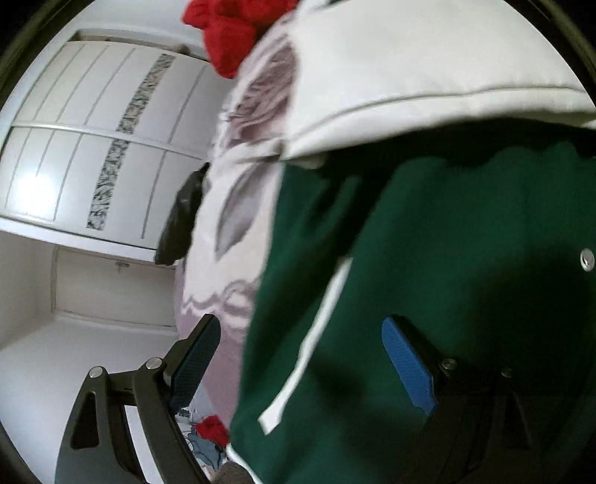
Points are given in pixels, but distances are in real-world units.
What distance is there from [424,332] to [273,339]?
115 mm

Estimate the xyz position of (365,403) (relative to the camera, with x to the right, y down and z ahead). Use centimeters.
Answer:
(3.7, 8.4, 10.1)

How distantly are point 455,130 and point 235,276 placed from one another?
28.9 centimetres

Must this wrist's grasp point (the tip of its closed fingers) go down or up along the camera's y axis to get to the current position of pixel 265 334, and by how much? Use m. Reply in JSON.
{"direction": "down", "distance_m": 0.030}

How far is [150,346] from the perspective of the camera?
2044mm

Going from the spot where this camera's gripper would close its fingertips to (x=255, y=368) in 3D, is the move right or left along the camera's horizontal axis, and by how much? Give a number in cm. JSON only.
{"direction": "left", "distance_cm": 3.7}

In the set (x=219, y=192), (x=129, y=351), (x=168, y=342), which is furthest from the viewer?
(x=168, y=342)

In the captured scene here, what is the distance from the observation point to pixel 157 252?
62.8 centimetres

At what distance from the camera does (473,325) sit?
0.072 meters

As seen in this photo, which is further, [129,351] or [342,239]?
[129,351]

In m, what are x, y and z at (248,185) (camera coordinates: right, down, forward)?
(-0.076, -0.099, 0.329)

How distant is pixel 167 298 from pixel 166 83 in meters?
2.253

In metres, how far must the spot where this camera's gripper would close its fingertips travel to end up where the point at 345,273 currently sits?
0.035

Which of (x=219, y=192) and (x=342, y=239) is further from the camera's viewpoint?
(x=219, y=192)

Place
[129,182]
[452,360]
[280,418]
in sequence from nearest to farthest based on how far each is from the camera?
[452,360] → [280,418] → [129,182]

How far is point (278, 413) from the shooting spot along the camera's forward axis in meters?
0.143

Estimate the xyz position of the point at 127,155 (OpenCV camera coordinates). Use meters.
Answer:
(-1.109, -0.618, 1.075)

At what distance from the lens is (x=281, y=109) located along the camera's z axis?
0.998 ft

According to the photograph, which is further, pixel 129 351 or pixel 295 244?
pixel 129 351

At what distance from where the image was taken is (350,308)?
0.121m

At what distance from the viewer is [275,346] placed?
169mm

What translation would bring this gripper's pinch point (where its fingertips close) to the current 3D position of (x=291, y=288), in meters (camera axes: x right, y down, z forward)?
(-0.005, -0.009, 0.025)

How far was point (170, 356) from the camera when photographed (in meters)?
0.071

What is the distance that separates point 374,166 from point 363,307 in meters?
0.084

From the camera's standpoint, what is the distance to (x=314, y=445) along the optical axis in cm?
10.8

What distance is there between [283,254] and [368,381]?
0.326 feet

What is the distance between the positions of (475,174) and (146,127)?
1.703 metres
